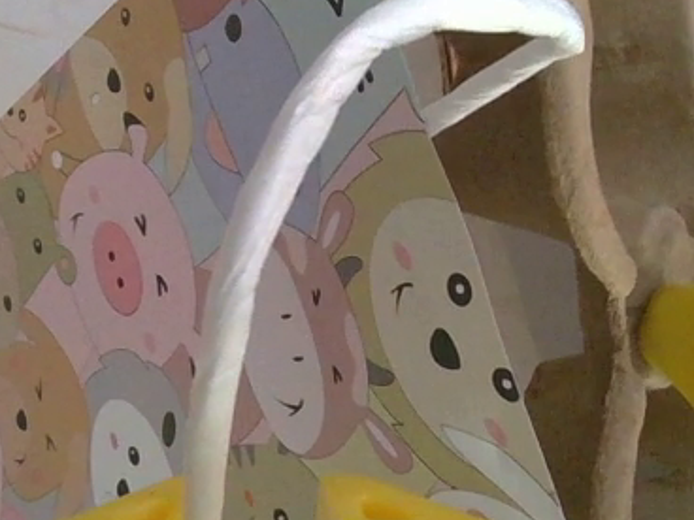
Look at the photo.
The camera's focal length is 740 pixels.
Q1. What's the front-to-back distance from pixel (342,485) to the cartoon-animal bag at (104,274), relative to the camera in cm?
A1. 11.1 centimetres.

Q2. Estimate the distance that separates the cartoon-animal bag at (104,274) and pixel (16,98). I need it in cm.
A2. 22.6 centimetres.

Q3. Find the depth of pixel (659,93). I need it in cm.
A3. 19.2 centimetres.

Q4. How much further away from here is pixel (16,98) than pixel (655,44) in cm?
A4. 18.4 centimetres.

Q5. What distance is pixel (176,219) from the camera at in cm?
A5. 17.8 centimetres.

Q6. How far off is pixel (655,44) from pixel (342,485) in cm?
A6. 15.1 centimetres.

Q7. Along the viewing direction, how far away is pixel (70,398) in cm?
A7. 21.1 centimetres.

